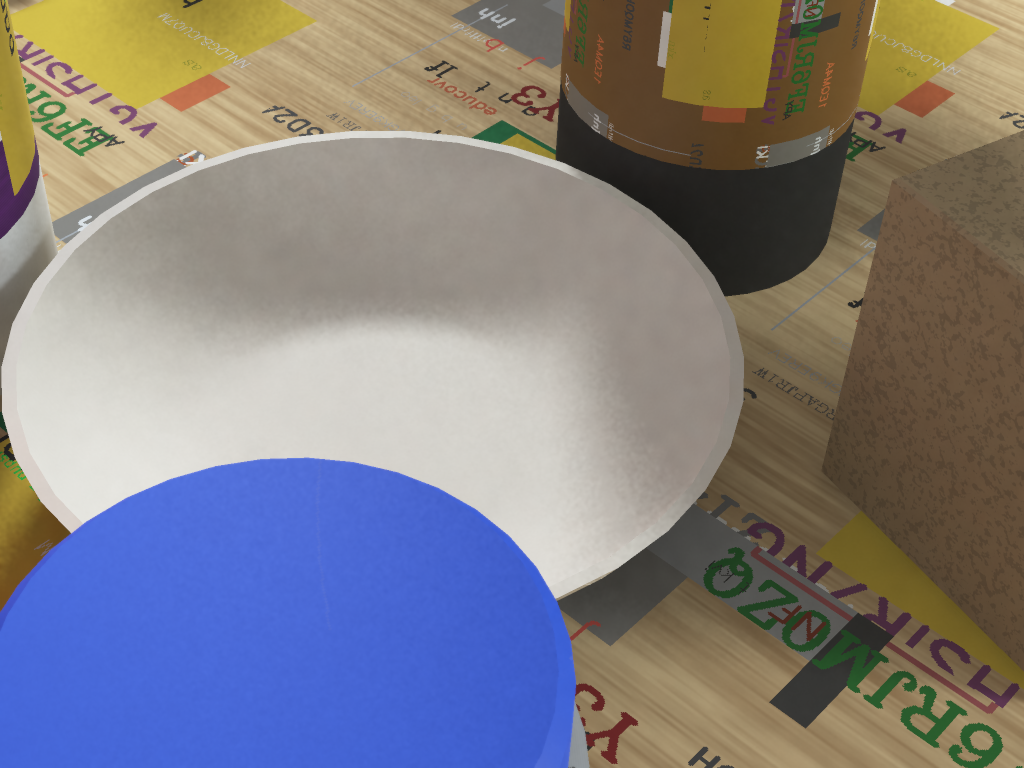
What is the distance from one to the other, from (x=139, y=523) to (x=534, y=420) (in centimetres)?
19.2

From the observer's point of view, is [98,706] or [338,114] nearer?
[98,706]

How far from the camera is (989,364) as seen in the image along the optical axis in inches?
12.06

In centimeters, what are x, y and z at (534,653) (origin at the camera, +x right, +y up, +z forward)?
(0.2, -2.9, 17.6)

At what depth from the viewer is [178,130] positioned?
0.458 m

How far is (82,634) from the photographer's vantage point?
17.5cm

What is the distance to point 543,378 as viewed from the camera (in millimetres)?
383

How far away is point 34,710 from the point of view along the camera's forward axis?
16.8 cm

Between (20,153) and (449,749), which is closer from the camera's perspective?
(449,749)

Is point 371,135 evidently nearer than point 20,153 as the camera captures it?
No

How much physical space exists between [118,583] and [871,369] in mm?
200

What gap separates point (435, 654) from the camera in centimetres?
17.5

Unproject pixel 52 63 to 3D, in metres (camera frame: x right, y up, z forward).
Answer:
(-0.137, 0.096, 0.481)

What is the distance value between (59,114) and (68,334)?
126 mm

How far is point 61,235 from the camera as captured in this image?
1.385ft

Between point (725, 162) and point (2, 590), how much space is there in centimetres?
19.0

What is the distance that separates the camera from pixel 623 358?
1.236 feet
